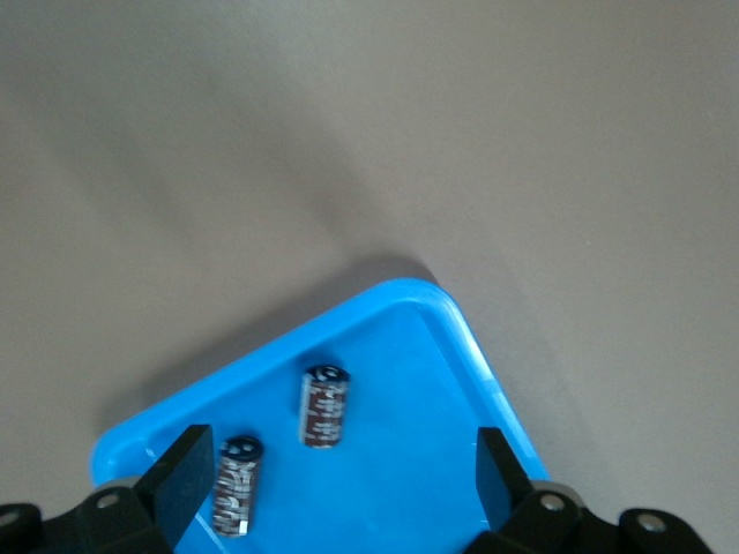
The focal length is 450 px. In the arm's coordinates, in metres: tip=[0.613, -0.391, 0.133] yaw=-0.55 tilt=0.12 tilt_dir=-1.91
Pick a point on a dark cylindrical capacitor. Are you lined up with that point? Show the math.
Dark cylindrical capacitor: at (327, 381)
Where the gripper would land: (352, 334)
Gap right in the image: about -0.015 m
Gap up in the image: about -0.021 m
Image right, in the arm's axes = (cos(yaw), sin(yaw)) = (cos(-0.55), sin(-0.55)) = (0.853, -0.523)
Image up, in the arm's axes = (-sin(yaw), cos(yaw)) = (0.523, 0.853)
Move = gap right * image right + gap up * image up = -0.015 * (0.853, -0.523) + (-0.021) * (0.523, 0.853) = (-0.024, -0.010) m
New position = tip + move = (0.613, -0.391) + (-0.024, -0.010) = (0.589, -0.401) m
Length of the move = sqrt((-0.024)^2 + (-0.010)^2) = 0.026 m
Lined up (within 0.02 m)? 0.026 >= 0.02, so no
